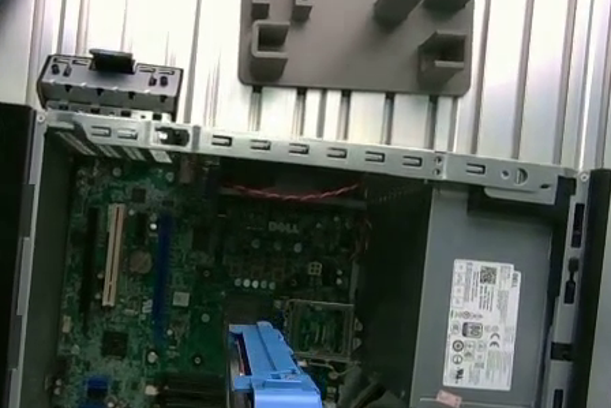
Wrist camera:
The length of the white label at (484, 294) is what (m)?
=> Physically, the white label at (484, 294) is about 0.076 m in length.
In the real world, how wide is the white label at (484, 294) (m)?
=> The white label at (484, 294) has a width of 0.041 m.
